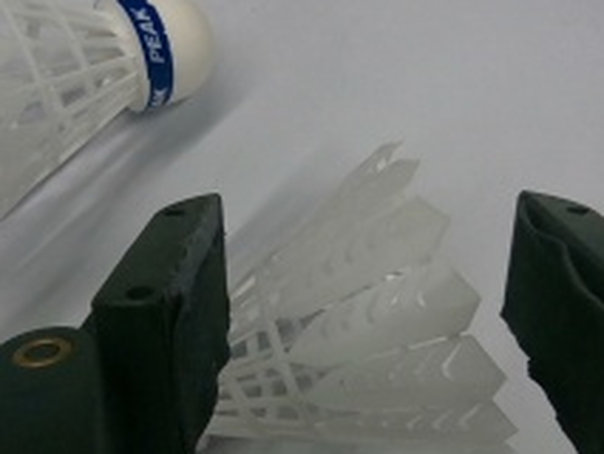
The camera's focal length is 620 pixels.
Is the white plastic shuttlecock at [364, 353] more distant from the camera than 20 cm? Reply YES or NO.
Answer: NO
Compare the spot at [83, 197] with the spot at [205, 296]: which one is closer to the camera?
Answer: The spot at [205, 296]
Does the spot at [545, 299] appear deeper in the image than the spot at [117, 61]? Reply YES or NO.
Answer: NO
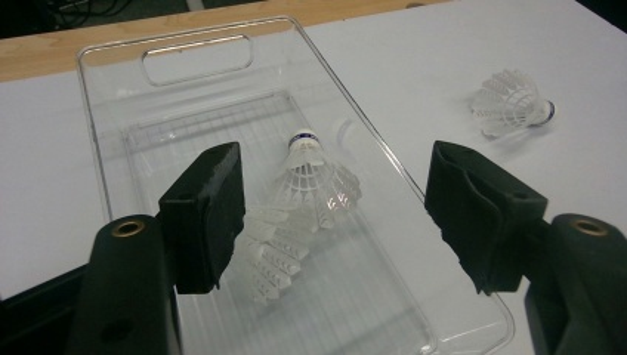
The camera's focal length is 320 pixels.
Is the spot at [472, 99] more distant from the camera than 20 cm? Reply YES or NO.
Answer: YES
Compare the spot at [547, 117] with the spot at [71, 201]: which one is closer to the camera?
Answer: The spot at [71, 201]
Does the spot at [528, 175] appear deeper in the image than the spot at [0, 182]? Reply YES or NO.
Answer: YES
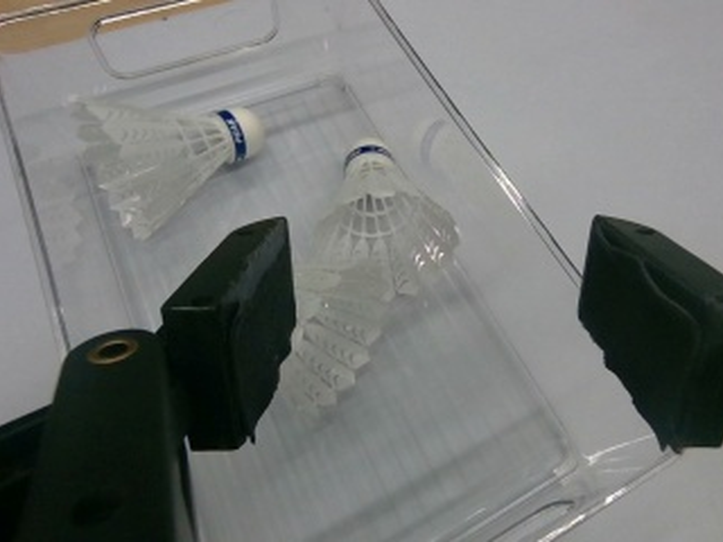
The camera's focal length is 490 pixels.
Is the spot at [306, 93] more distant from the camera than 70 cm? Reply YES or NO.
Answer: NO
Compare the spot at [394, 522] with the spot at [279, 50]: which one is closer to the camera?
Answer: The spot at [394, 522]
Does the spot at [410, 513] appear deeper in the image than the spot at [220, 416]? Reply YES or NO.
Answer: YES
